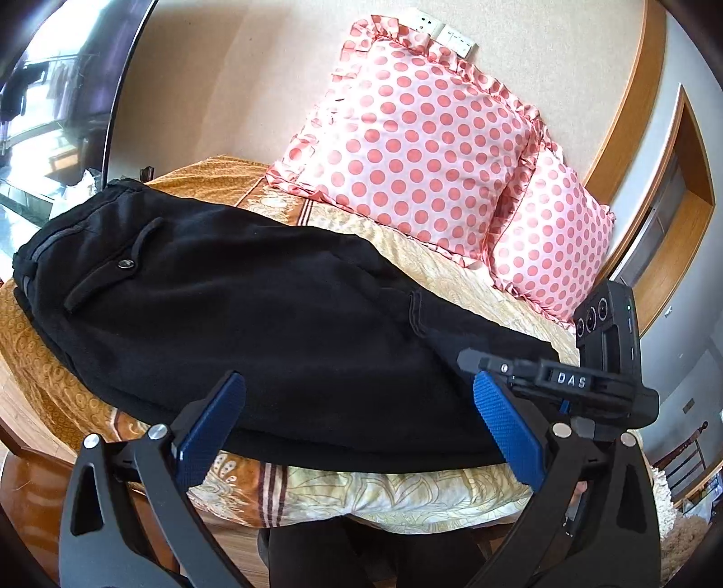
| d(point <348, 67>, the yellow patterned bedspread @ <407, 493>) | 69.2 cm |
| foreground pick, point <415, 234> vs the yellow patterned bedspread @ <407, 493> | the yellow patterned bedspread @ <407, 493> |
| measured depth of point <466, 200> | 52.9 cm |
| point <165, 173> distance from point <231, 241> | 61.3 cm |
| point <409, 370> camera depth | 24.1 cm |
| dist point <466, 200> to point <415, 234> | 13.3 cm |
